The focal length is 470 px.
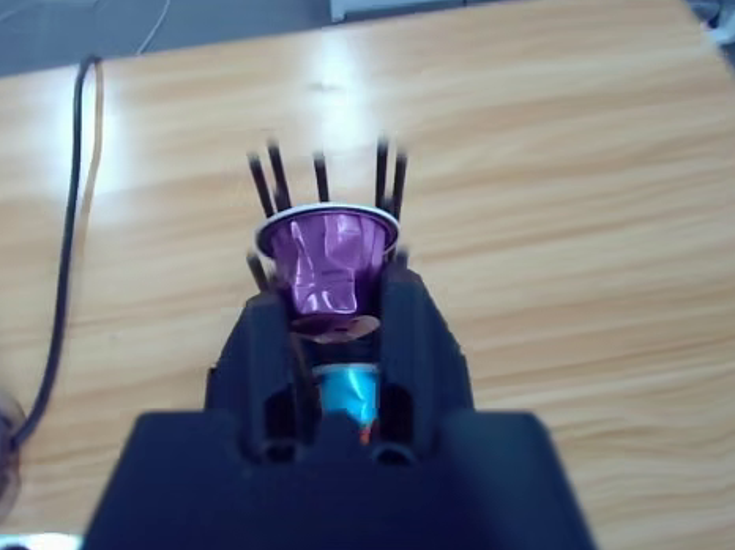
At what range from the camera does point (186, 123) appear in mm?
418

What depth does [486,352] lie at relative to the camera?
0.327m

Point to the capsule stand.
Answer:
(324, 186)

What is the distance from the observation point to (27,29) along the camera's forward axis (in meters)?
1.667

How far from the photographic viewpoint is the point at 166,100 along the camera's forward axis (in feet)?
1.412

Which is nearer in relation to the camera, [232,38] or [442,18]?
[442,18]

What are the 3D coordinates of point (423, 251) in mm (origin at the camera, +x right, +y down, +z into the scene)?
(42, -18, 363)

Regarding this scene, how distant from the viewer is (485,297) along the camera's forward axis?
0.346m

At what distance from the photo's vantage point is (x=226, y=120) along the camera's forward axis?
0.420 m

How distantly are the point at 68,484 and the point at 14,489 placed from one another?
0.108ft

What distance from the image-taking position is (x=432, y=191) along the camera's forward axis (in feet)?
1.277

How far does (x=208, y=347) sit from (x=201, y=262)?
70mm

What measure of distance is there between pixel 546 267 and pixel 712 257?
0.405ft

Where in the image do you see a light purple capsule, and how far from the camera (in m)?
[327,263], 0.115 m

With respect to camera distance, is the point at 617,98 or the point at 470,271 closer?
the point at 470,271

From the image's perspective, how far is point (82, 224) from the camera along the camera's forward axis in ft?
1.204

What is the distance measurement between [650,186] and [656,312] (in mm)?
112

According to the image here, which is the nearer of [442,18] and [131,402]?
[131,402]

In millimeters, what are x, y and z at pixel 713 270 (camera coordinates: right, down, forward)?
(254, -3, 361)
